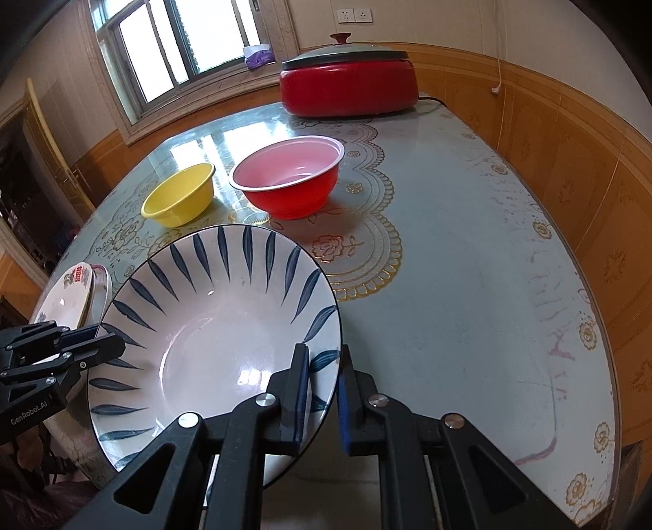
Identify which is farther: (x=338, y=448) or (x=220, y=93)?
(x=220, y=93)

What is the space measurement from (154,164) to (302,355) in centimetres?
74.3

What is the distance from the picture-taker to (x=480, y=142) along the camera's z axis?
1.038 feet

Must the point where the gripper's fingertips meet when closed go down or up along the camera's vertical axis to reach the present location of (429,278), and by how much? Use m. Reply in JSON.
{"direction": "up", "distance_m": 0.041}

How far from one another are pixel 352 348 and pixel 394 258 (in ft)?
0.275

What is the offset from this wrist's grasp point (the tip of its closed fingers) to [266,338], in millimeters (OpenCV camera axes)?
(-37, 0, 34)

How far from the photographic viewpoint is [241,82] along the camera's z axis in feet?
3.328

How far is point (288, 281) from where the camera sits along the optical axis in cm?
15.2

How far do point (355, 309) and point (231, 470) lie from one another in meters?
0.142

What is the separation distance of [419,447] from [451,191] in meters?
0.266

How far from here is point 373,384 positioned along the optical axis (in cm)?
8.8

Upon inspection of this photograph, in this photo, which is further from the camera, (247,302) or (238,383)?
(247,302)

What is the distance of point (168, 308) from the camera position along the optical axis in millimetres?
176

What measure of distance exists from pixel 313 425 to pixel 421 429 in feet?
0.136

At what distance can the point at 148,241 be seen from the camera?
0.289 metres

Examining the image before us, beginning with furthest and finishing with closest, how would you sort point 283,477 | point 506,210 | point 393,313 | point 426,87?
1. point 426,87
2. point 506,210
3. point 393,313
4. point 283,477

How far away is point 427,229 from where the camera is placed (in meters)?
0.212

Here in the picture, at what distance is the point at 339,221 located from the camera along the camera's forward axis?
9.33 inches

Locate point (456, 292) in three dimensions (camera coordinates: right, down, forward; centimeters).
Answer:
(10.2, 0.7, 17.0)

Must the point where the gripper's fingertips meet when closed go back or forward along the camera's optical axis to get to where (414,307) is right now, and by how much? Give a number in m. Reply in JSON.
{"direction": "forward", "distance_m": 0.040}

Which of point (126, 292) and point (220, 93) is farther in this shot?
point (220, 93)

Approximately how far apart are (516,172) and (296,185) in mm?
320

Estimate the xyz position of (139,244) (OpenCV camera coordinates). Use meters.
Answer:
(-0.264, -0.058, 0.294)

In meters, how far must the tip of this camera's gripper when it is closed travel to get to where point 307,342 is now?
0.010

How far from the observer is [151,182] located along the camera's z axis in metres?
0.448

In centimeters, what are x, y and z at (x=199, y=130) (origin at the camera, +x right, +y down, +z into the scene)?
(-40.5, -51.2, 65.3)

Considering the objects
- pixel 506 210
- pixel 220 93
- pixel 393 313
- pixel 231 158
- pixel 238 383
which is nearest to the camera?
pixel 238 383
